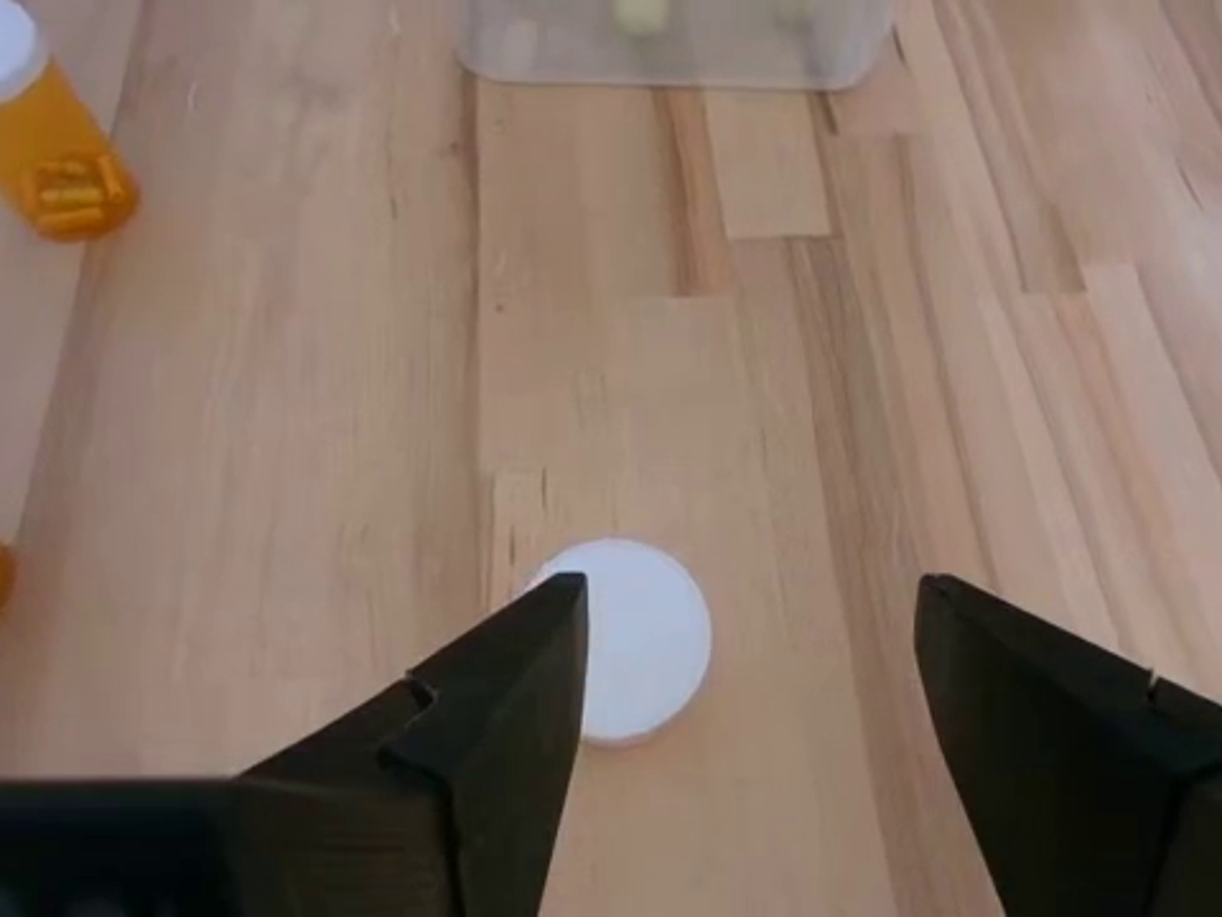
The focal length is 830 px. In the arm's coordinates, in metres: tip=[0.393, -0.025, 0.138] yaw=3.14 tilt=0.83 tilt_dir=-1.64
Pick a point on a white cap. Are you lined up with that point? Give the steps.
White cap: at (647, 607)
Spot straight below the gripper: (687, 756)
Error right in the picture ≈ -0.013 m
Error up in the picture ≈ 0.023 m
Picture right, in the arm's axes = (cos(yaw), sin(yaw)) = (cos(3.14), sin(3.14)) = (-1.000, 0.002)
Picture up, in the arm's axes = (-sin(yaw), cos(yaw)) = (-0.002, -1.000)
Move = error right * picture right + error up * picture up = -0.013 * (-1.000, 0.002) + 0.023 * (-0.002, -1.000) = (0.013, -0.023) m
New position = tip + move = (0.393, -0.025) + (0.013, -0.023) = (0.406, -0.048) m
Length of the move = sqrt(0.013^2 + (-0.023)^2) = 0.026 m
Lined up (within 0.02 m)? 0.026 >= 0.02, so no
